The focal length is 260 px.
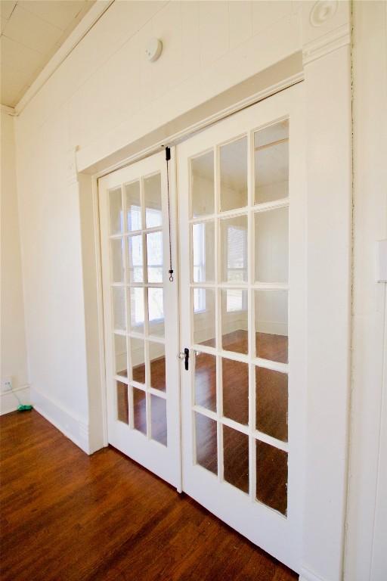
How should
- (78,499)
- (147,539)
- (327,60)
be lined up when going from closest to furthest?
(327,60) → (147,539) → (78,499)

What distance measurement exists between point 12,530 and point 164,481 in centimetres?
88

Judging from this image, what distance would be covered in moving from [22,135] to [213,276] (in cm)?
266

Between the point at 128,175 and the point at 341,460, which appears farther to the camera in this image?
the point at 128,175

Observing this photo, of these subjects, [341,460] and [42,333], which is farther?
[42,333]

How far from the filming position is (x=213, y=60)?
1.17 m

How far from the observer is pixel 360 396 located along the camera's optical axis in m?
0.93

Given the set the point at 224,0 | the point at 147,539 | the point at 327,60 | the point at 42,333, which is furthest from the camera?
the point at 42,333

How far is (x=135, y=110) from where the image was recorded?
1527 millimetres

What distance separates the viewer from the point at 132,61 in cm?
153

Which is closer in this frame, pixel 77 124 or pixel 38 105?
pixel 77 124

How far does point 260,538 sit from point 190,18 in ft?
8.38

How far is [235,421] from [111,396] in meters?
1.16

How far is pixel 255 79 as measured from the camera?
3.51ft

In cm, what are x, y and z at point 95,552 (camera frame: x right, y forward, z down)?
(-50, 134, 134)

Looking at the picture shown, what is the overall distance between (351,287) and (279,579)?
54.0 inches

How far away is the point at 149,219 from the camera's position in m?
1.75

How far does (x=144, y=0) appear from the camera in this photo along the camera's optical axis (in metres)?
1.42

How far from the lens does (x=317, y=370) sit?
38.9 inches

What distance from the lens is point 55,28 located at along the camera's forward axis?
5.95ft

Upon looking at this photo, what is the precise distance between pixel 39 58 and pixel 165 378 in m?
2.66

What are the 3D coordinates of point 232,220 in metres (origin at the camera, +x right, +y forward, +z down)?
(0.20, 1.34, -0.36)

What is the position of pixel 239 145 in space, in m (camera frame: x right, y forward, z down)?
(0.23, 1.29, -0.71)
